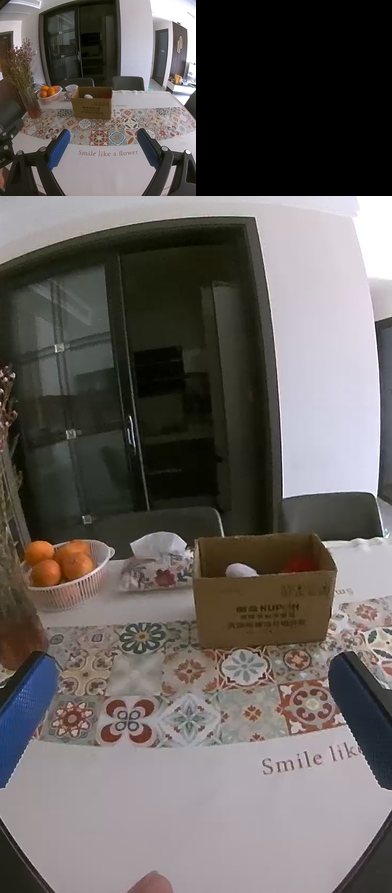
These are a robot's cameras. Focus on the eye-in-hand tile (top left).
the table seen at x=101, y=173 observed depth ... 28 centimetres
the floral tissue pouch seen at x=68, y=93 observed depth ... 77 centimetres
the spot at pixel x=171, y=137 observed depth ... 37 centimetres
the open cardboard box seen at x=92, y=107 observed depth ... 53 centimetres
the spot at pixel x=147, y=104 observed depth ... 67 centimetres
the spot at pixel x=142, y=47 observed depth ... 133 centimetres
